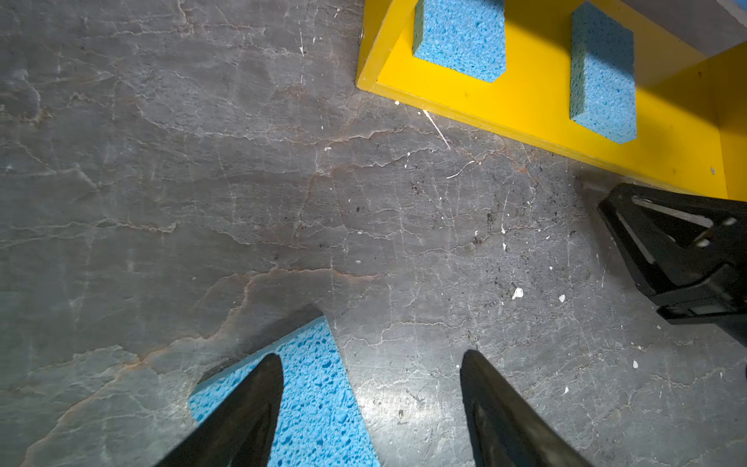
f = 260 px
Projected onto the approach axis, the distance from the fingertips to the blue sponge at (603, 80) comes to 8.8 inches.
To line the gripper up with the blue sponge at (603, 80), it should move 8.9 inches to the right and 3.5 inches up.
From the current fingertip position, the thin light-blue sponge at (320, 432) is reached by moving 1.2 inches to the left, 3.1 inches down and 0.8 inches forward.
